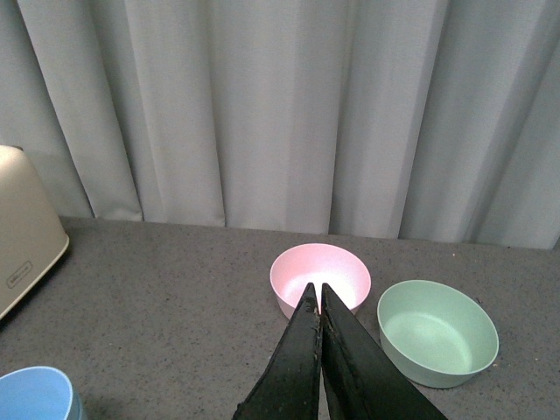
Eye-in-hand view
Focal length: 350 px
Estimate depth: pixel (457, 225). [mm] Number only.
549
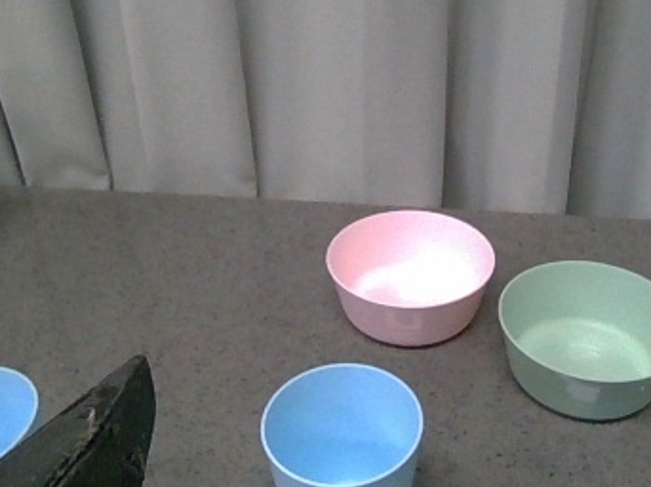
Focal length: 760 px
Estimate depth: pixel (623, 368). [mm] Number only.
497
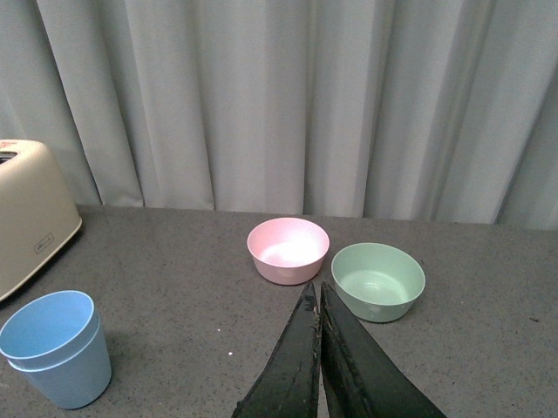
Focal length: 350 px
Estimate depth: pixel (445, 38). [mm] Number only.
494
